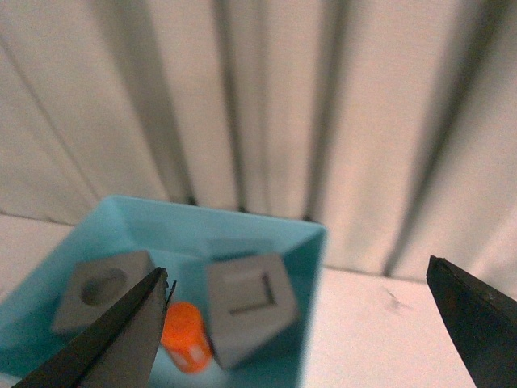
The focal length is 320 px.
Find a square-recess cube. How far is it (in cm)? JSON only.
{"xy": [252, 301], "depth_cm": 33.3}
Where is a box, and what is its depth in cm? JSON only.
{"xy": [186, 238], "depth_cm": 45.6}
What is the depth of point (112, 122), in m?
0.366
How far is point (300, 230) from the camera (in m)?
0.384
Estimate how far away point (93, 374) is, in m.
0.063
